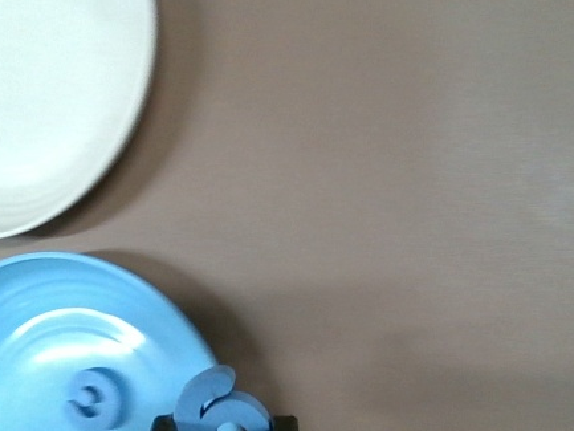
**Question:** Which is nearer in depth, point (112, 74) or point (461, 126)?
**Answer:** Point (461, 126).

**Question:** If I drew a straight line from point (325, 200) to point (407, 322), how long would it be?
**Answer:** 0.066 metres.

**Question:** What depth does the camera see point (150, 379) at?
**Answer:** 0.243 metres.

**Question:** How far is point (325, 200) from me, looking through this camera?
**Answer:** 0.239 metres.

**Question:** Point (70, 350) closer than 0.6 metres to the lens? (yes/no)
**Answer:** Yes.

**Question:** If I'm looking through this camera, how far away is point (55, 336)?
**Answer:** 0.260 metres.

